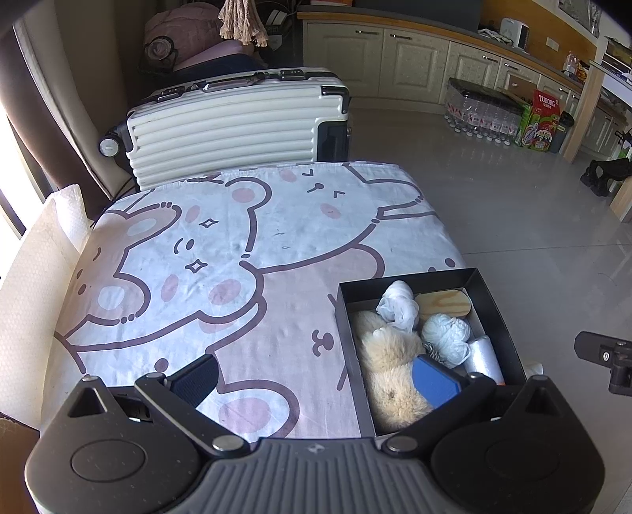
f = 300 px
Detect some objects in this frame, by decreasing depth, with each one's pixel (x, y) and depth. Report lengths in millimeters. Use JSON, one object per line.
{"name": "water bottle pack", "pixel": [473, 109], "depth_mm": 1046}
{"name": "white suitcase", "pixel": [249, 119], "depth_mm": 507}
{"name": "wooden block", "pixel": [453, 303], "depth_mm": 378}
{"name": "black box", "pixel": [354, 296], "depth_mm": 365}
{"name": "white cylindrical roll", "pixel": [482, 359], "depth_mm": 317}
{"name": "beige plush toy", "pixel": [386, 354], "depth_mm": 284}

